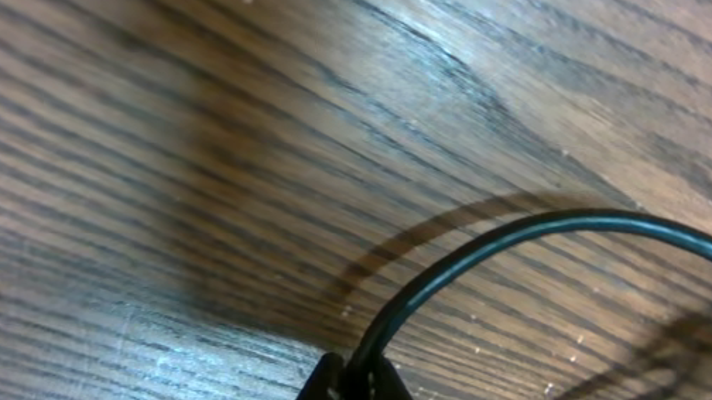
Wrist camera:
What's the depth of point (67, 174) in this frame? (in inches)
3.4 in.

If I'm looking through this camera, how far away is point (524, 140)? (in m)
0.096 m or so.

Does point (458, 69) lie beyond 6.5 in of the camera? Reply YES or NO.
NO

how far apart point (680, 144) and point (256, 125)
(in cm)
The distance is about 9.3 cm.

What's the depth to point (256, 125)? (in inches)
I'd say 3.4 in.

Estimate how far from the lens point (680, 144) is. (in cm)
Estimated at 10.2 cm.

